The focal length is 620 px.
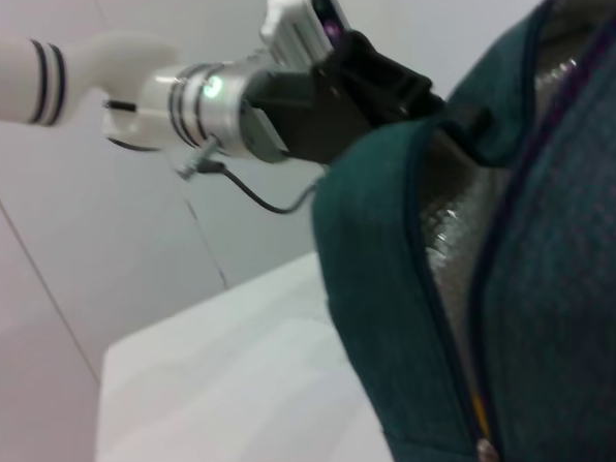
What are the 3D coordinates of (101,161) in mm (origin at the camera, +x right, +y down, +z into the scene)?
(-439, -147, 1346)

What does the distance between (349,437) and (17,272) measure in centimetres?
118.0

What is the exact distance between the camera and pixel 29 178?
52.08 inches

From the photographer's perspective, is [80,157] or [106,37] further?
[80,157]

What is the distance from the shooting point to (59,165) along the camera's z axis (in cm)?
133.0

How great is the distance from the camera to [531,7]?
0.672 m

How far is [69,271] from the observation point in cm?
138.5

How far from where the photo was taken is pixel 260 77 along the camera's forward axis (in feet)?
1.109

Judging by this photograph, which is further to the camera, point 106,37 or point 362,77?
point 106,37

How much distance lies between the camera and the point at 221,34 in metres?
1.327

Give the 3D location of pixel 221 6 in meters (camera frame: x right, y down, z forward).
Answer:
(-0.178, -0.465, 1.311)

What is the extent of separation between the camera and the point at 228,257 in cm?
145.6

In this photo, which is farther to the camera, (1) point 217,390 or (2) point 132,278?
(2) point 132,278

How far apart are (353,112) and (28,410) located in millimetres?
1420

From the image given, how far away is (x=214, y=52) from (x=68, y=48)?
3.075ft

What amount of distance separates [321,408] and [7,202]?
1.122 meters

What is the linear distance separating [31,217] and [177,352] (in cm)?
88.6

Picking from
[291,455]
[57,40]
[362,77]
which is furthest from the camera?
[57,40]

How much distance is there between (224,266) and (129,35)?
103.1 centimetres

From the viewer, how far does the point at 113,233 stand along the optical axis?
4.548 ft

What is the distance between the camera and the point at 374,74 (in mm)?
263

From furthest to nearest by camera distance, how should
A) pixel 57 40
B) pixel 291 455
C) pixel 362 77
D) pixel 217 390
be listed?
pixel 57 40, pixel 217 390, pixel 291 455, pixel 362 77

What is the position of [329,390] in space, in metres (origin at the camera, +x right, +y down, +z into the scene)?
(0.015, 0.112, 0.438)
